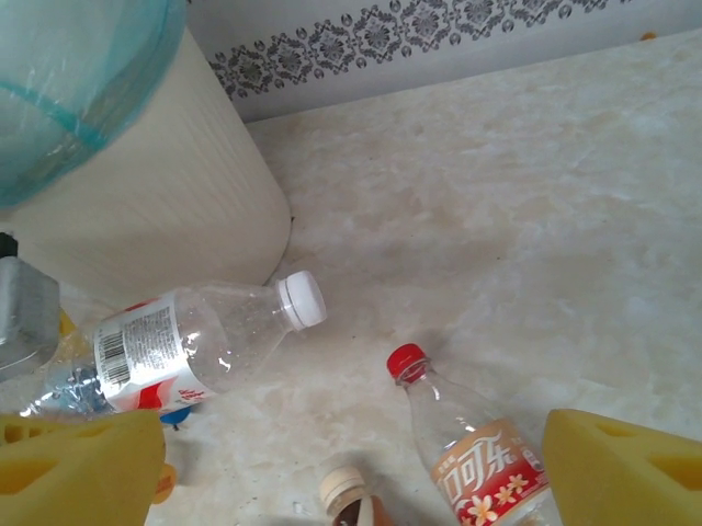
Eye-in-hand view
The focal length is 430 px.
Input: If the red-capped bottle at (486,470) were turned to face away from the white cap at (301,296), which way would it face in the image, left or right?
Output: right
Input: If a robot asked for the rightmost of the white cap at (301,296) and the red-capped bottle at (486,470) picked the white cap at (301,296), did it make a mistake?
Output: yes
Input: Suppose the lens faces south horizontally: is the cream-white bin at (179,205) more to the west or east of the image centre?
Output: east
Input: Which has less clearance from the photo's bottom edge, the red-capped bottle at (486,470) or the white cap at (301,296)?
Output: the red-capped bottle
